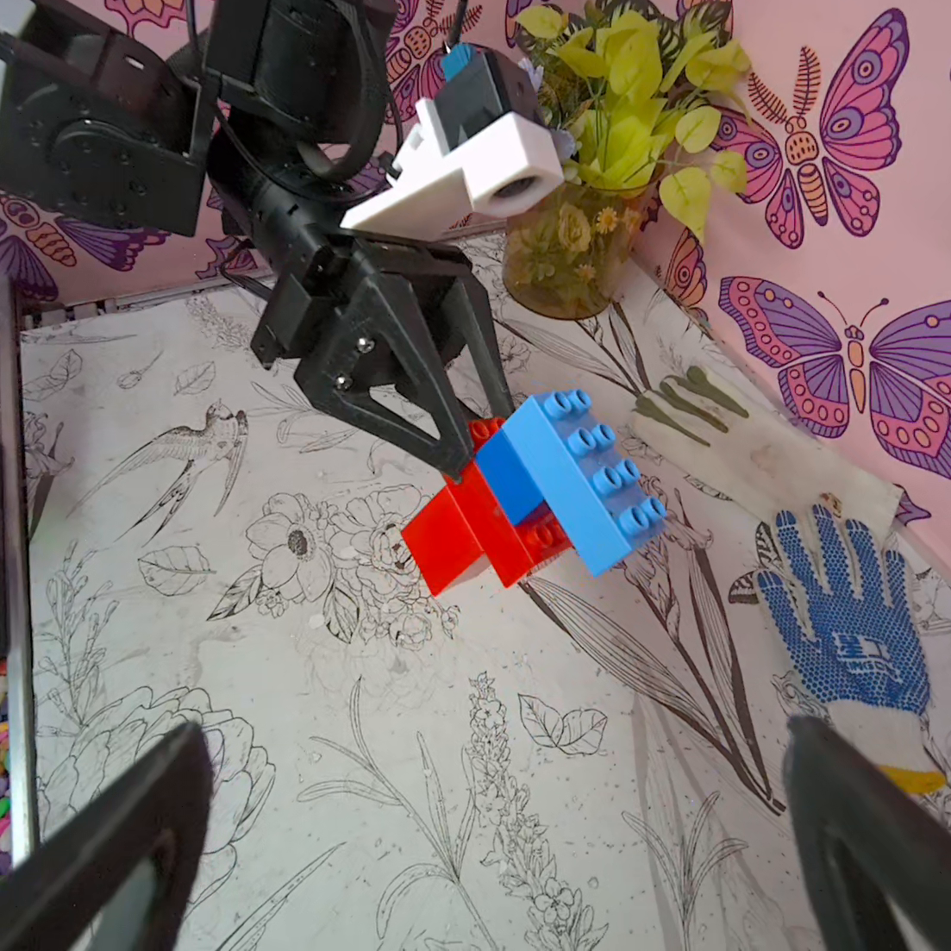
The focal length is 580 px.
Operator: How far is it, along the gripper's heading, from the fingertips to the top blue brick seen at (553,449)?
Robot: 123 millimeters forward.
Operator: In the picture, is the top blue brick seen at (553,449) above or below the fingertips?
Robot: In the picture, the top blue brick seen at (553,449) is above the fingertips.
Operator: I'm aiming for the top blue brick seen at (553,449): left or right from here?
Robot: Confirmed: right.
